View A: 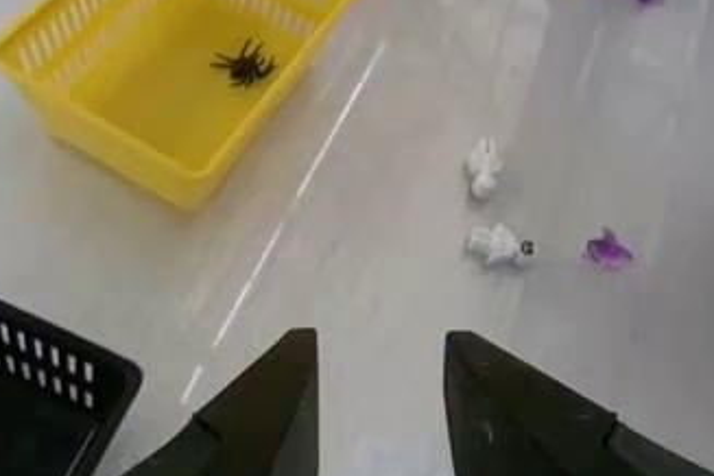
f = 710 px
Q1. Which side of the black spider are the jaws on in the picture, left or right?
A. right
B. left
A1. A

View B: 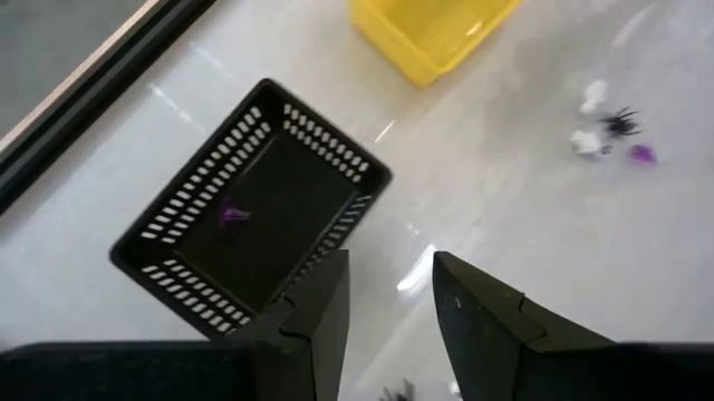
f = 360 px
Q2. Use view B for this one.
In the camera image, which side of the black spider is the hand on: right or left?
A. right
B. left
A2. B

